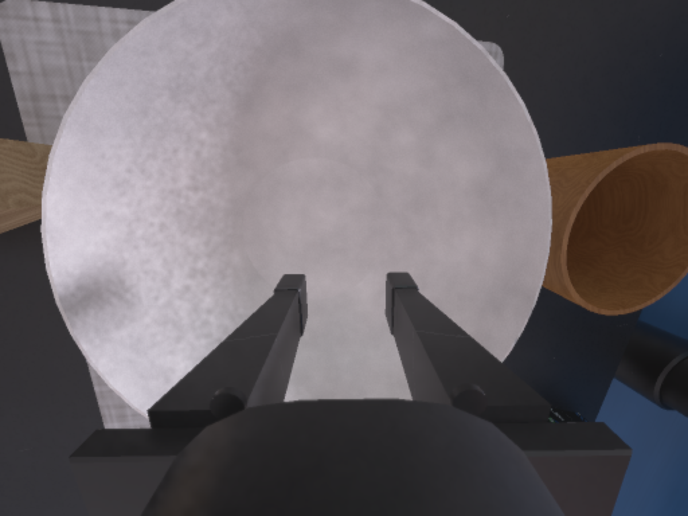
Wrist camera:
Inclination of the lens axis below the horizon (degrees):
72 degrees
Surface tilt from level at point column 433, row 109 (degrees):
67 degrees
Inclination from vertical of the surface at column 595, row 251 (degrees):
3 degrees
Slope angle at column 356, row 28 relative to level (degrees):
79 degrees
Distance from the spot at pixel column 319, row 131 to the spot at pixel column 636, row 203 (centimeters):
24 cm
